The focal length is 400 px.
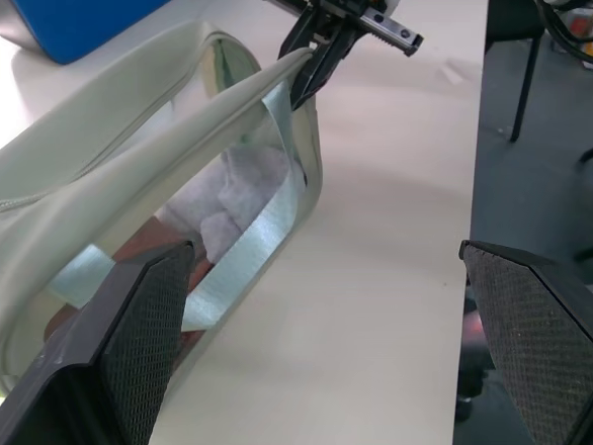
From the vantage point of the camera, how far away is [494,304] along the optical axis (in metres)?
0.09

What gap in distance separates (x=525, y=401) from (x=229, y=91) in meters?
0.18

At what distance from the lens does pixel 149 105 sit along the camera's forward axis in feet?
0.79

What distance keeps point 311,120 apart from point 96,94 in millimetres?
133

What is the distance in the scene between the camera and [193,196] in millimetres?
298

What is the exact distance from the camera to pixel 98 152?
0.22 m

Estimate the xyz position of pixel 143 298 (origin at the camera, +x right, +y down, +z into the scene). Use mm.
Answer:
(-27, 14, 71)

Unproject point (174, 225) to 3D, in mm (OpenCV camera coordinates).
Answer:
(-90, 2, 295)

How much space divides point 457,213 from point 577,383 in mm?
293

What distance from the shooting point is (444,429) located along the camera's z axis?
0.24 meters

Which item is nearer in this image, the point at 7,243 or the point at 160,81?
the point at 7,243

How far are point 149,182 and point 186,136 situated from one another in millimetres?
27

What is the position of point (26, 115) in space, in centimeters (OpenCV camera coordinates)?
(-30.1, -12.0, 44.0)

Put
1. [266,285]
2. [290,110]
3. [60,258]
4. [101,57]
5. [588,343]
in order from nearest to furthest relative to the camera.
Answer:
[588,343]
[60,258]
[290,110]
[266,285]
[101,57]

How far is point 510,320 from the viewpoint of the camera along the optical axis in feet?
0.27

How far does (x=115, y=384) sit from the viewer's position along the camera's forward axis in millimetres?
61

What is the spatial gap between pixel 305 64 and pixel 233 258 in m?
0.13

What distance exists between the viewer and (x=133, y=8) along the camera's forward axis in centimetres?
53.3

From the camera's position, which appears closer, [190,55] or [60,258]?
[60,258]

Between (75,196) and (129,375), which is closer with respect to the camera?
(129,375)

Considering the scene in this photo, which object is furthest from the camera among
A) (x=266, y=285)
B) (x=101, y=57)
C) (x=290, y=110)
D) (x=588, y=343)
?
(x=101, y=57)

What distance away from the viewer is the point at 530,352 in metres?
0.07

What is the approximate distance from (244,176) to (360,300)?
4.87 inches
